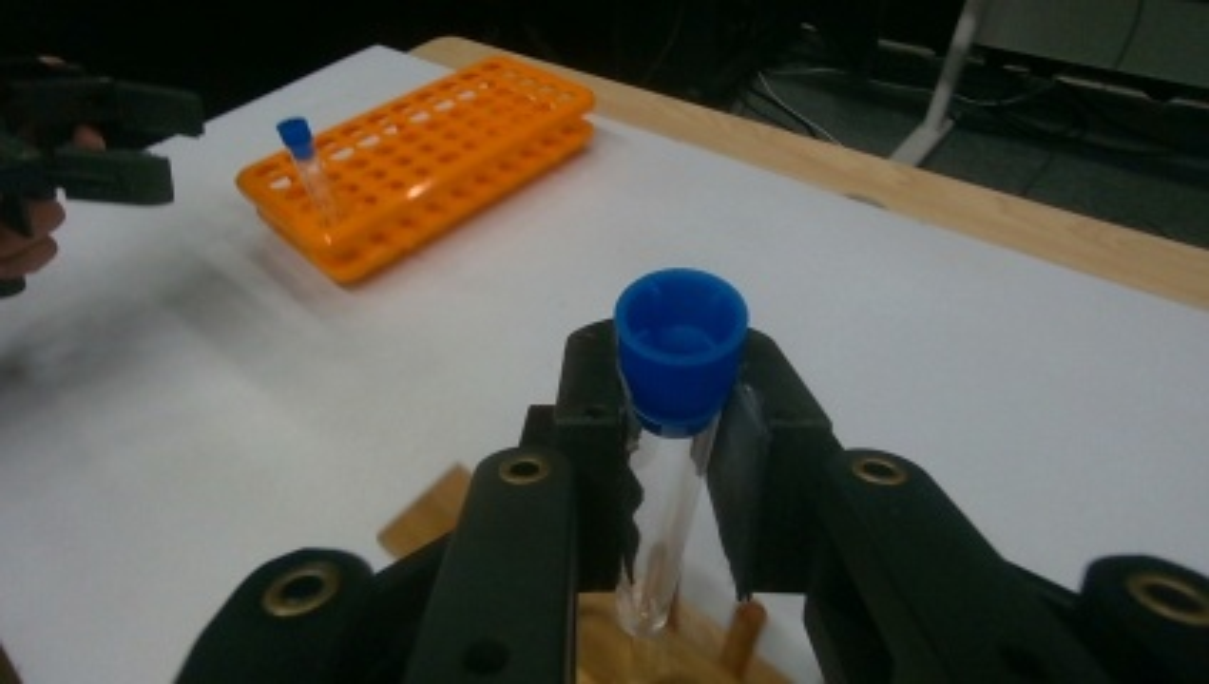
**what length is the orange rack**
approx. 24.5 centimetres

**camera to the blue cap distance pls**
approx. 8.7 centimetres

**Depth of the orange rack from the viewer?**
approx. 42.3 centimetres

